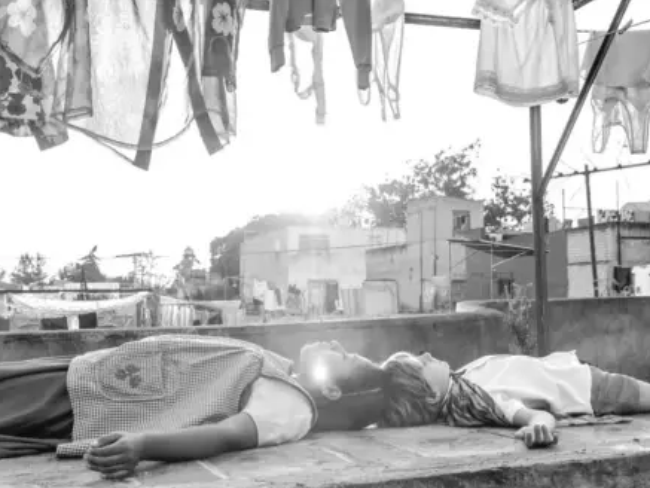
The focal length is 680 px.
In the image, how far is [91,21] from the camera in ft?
13.5

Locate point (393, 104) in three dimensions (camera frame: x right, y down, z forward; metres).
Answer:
(0.53, -1.09, 5.38)

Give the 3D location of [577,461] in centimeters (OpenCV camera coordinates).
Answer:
(96, 83, 264)

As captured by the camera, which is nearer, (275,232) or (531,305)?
(531,305)

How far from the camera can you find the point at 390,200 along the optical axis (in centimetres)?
4544

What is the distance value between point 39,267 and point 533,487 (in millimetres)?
38125

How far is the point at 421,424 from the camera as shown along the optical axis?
12.1 ft

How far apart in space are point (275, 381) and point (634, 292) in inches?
881

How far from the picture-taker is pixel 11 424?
2.71 metres

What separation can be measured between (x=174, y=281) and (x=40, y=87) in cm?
3099

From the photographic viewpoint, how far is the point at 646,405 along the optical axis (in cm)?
385

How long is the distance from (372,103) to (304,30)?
0.80m

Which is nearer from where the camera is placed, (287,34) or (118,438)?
(118,438)

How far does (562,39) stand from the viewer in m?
5.47

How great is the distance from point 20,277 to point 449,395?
4048cm

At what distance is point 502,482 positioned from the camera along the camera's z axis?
8.17ft

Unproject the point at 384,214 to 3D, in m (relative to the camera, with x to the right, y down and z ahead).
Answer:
(3.90, -1.92, 45.33)

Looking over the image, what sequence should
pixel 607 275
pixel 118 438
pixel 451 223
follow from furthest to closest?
pixel 451 223 > pixel 607 275 > pixel 118 438

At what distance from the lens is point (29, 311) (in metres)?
17.0

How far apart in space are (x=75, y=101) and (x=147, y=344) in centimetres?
178

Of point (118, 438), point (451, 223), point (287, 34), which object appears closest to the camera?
point (118, 438)

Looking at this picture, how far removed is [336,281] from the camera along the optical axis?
3237cm

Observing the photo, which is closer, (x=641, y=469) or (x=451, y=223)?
(x=641, y=469)
